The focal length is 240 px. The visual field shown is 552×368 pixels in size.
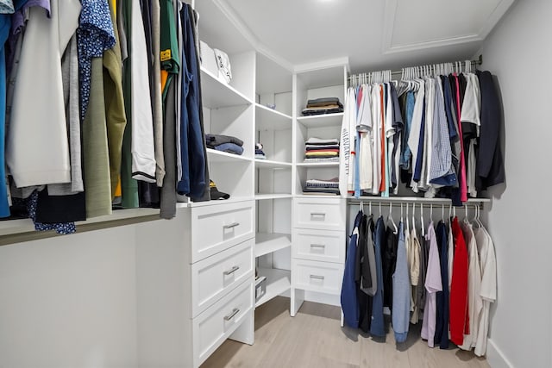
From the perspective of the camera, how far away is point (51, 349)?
967 millimetres

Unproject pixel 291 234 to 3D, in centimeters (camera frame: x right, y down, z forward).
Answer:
(14, 46, 221)

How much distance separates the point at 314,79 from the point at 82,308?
224 centimetres

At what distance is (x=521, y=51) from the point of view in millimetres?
1283

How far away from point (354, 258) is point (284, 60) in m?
1.61

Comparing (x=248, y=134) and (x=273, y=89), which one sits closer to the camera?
(x=248, y=134)

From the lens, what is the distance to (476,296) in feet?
5.08

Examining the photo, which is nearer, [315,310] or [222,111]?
[222,111]

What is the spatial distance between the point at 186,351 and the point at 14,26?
4.15 feet

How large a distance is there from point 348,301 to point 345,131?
4.09ft

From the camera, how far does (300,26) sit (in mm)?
1520

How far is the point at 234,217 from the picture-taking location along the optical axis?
142 cm

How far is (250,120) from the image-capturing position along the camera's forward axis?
1669mm

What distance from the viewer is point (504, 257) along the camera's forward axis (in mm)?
1430

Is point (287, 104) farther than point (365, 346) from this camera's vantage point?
Yes

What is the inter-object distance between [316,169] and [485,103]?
1.30m

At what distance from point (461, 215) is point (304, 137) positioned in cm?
144

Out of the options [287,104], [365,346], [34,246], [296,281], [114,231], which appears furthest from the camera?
[287,104]

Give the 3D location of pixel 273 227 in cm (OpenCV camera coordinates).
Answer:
(-2, 44, 242)

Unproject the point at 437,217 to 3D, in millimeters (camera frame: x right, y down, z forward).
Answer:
(1303, 271, 1954)

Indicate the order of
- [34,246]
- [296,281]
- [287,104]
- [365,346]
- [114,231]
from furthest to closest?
[287,104] > [296,281] > [365,346] > [114,231] > [34,246]

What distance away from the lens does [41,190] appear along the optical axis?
0.57m

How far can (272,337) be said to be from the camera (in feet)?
5.69
